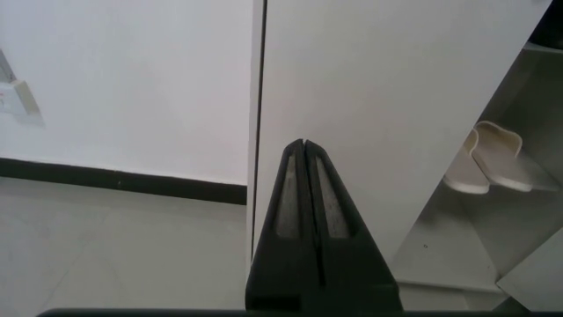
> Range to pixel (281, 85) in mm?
331
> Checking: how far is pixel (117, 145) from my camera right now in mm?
799
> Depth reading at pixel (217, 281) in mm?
721
